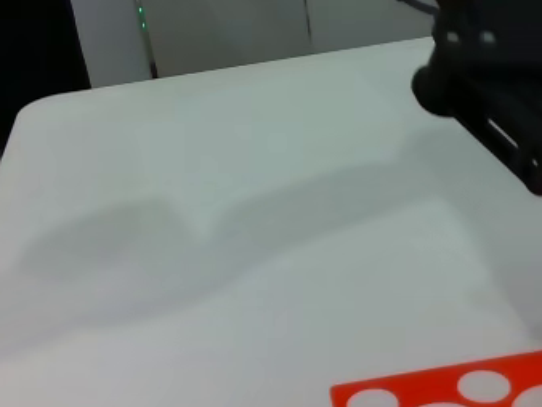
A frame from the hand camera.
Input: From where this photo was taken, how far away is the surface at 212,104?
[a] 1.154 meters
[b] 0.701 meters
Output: b
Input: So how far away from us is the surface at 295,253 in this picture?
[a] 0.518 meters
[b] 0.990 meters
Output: a
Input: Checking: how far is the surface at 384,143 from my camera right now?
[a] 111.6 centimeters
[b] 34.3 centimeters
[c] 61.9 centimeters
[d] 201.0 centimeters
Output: c
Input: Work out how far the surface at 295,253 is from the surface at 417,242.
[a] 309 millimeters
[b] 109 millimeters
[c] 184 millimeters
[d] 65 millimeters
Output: d
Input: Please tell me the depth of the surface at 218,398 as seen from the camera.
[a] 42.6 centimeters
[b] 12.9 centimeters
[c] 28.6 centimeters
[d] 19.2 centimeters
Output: a
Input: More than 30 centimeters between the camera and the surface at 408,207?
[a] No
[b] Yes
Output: b
